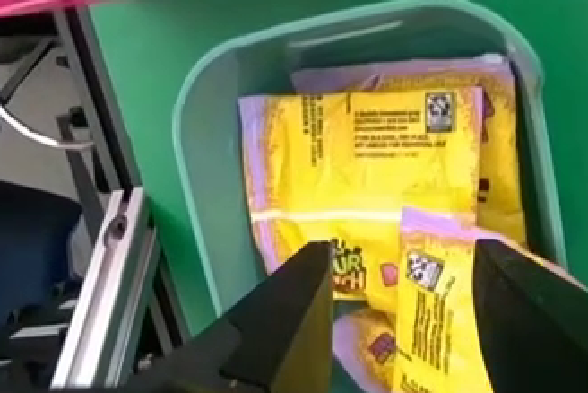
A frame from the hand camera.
In a top-bottom mirrored copy of this photo, which side shows the yellow candy packet at pixel x=432, y=316, right or left?
=> right
The yellow candy packet at pixel x=432, y=316 never gets reached by a sideways scan starting at the image centre if the scan goes which way, right or left?
=> left
